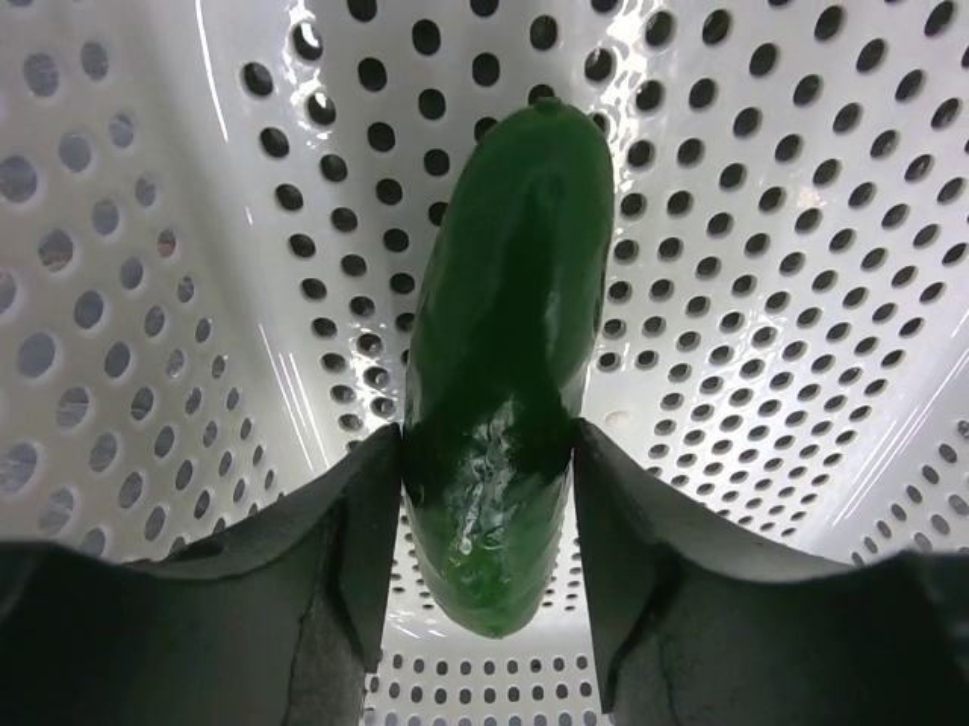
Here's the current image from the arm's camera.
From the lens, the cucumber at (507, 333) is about 10.9 centimeters away.
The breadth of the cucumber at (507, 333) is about 3.7 centimeters.
